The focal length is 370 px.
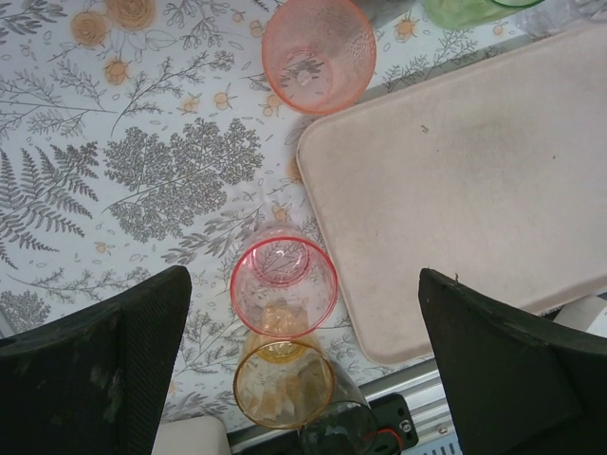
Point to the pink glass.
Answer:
[284, 286]

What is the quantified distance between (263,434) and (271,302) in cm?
17.4

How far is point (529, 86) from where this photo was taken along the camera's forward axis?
0.36 metres

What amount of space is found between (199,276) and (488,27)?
36.6 cm

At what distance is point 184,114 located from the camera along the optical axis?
0.34m

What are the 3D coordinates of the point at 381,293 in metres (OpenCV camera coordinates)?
(0.086, 0.068, 0.389)

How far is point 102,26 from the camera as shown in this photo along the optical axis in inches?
12.42

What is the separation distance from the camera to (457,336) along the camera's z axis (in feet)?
0.36

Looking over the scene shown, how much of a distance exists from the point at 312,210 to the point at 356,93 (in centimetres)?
13.7

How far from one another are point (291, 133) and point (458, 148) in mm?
165

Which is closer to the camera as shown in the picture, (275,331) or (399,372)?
(275,331)

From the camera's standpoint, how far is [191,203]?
35.5cm

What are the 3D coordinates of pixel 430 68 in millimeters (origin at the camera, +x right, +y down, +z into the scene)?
(123, -151, 348)

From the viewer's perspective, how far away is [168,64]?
1.072 ft

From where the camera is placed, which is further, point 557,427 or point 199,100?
point 199,100

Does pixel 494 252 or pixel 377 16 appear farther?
pixel 494 252

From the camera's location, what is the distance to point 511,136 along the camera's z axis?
0.37m

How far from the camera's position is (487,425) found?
9.3 cm
